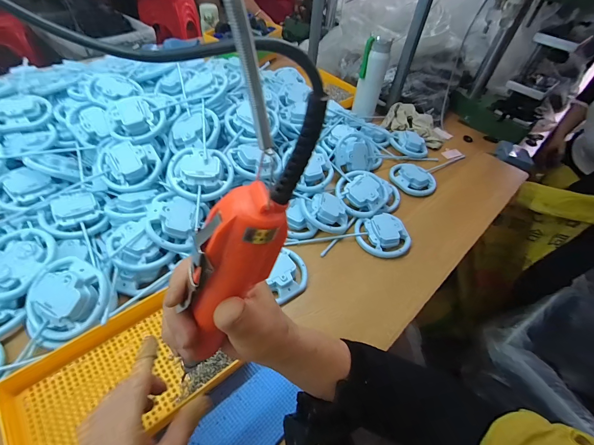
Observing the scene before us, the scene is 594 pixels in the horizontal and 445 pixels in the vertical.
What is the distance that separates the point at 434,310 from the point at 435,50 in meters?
0.909

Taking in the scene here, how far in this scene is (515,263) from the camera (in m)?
1.018

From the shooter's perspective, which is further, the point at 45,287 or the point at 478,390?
the point at 478,390

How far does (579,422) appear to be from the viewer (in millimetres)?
750

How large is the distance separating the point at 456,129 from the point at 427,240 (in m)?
0.575

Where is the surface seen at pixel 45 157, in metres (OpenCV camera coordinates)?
(-0.445, -0.115, 0.527)

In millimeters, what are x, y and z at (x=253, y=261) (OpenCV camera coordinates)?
(-26, 23, 177)

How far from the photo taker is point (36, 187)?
19.99 inches

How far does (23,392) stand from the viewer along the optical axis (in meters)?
0.342

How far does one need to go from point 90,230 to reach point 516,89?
114.6 centimetres

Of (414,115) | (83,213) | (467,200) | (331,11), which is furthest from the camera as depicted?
(331,11)

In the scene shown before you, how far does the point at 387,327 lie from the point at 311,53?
929 mm

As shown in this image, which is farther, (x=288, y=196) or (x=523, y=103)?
(x=523, y=103)

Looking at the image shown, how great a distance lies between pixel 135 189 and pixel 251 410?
0.395 m

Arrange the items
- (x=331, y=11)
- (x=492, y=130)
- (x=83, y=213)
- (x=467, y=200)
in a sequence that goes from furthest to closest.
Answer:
(x=331, y=11) → (x=492, y=130) → (x=467, y=200) → (x=83, y=213)

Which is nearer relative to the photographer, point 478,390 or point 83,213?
point 83,213

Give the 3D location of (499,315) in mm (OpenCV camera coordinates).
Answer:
(716, 329, 1050)

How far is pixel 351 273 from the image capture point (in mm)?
526

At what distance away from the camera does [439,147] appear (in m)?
0.814

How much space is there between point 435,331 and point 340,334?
2.827ft

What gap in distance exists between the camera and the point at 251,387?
1.246 feet

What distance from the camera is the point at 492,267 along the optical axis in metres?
1.059

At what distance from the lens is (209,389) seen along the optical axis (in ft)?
1.128
